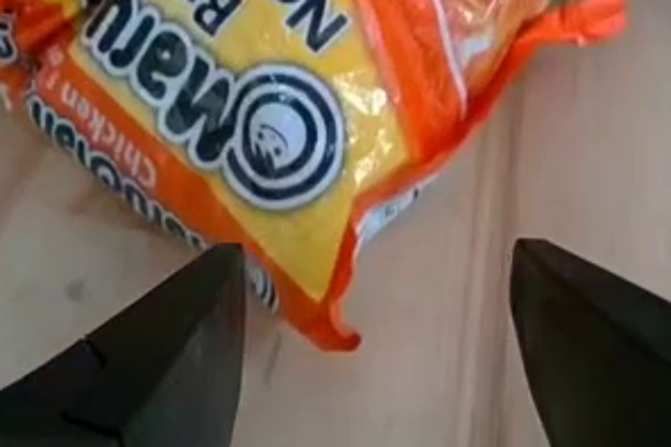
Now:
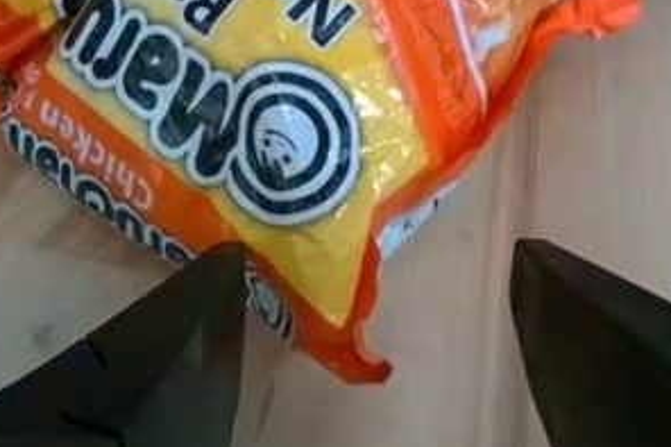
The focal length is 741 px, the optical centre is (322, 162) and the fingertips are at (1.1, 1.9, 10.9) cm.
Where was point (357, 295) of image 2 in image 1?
[334, 275]
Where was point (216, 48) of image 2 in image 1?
[220, 48]
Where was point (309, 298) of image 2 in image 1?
[292, 274]
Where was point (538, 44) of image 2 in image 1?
[520, 51]
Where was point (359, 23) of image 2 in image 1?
[350, 31]
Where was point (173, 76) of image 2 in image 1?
[181, 70]
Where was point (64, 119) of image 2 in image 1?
[82, 100]
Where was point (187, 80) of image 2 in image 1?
[193, 75]
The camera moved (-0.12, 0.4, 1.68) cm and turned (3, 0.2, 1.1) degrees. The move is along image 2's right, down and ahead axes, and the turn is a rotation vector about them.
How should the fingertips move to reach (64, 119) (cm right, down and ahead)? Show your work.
Same point in image 1: (82, 100)
Lens distortion: small
Without the rotation = (82, 100) rotated by (-3, -0.2, -1.1) degrees = (79, 144)
Disparity in y = 144 − 119 = 25 px
Pixels from centre = 144 − 162 = -18 px
Depth = (focal length × move down − pixels from centre × move ahead) ÷ disparity = (741 × 0.4 − (-18) × 1.68) ÷ 25 = (296.4 − (-30.24)) ÷ 25 = 326.64 ÷ 25 = 13.1 cm
Right of the camera = (x − centre x) × depth ÷ focal length = (64 − 322) × 13.1 ÷ 741 = -4.6 cm
Down from the camera = (y − centre y) × depth ÷ focal length = (119 − 162) × 13.1 ÷ 741 = -0.8 cm
From the fingertips = (right, down, depth) − fingertips = (-4.6, -0.8, 13.1) − (1.1, 1.9, 10.9) = (-5.7, -2.7, 2.2) cm
Between the fingers? no
